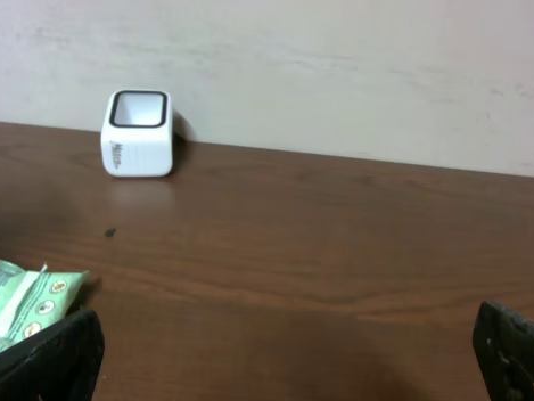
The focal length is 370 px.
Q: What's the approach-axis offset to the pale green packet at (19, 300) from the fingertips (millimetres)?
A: Estimated 141 mm.
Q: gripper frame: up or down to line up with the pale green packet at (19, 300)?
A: The gripper should go down.
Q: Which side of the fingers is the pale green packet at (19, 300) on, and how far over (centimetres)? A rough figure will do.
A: Estimate: 19 cm to the left.
